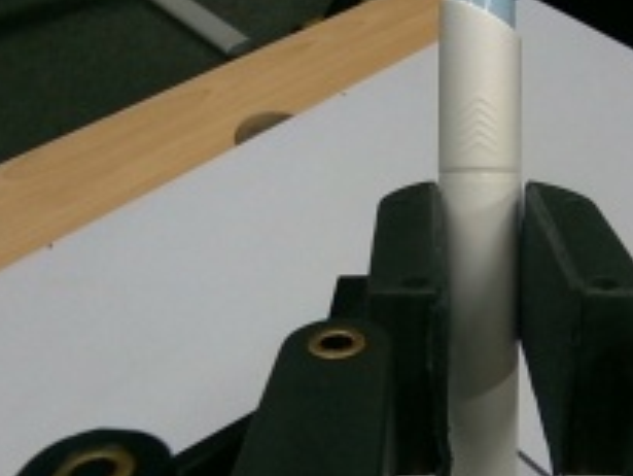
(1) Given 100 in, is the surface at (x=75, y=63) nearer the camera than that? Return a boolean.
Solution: True
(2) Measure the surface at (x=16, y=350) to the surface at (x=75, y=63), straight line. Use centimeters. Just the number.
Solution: 136.0
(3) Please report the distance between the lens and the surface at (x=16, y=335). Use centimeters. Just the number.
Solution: 33.8
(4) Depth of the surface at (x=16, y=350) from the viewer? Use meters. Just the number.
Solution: 0.332
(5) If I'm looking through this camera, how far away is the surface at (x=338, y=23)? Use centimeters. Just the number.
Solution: 54.2
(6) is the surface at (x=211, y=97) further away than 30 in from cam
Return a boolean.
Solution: False
